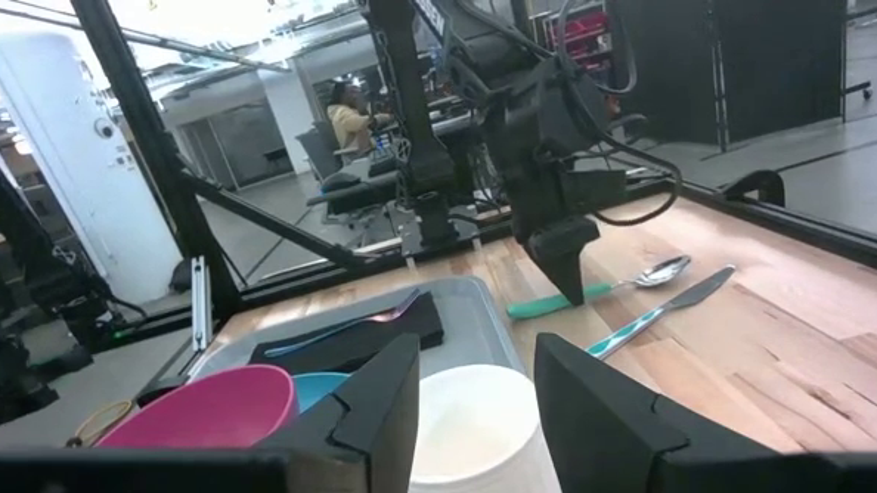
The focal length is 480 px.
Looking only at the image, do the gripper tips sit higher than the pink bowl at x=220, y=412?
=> Yes.
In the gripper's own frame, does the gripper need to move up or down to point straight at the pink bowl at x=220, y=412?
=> Go down.
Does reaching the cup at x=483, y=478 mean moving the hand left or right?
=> Should be right.
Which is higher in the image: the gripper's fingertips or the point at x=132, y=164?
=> The point at x=132, y=164 is higher in the image.
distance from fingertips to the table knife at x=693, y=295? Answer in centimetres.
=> Something like 42.5 cm.
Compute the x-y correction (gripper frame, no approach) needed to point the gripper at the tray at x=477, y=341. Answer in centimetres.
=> It's 3.8 cm right and 18.7 cm down.
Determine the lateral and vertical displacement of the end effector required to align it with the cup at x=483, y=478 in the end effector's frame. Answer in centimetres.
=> The gripper should go 1.3 cm right and 10.7 cm down.
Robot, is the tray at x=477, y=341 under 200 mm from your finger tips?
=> No.
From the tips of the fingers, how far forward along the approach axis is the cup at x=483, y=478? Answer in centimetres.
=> 7.0 cm or so.
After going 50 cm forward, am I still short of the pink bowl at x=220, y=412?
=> No.
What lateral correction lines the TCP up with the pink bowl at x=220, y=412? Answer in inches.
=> Maybe 6.8 in left.
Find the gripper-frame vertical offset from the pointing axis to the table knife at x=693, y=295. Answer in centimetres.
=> The gripper should go 13.1 cm down.
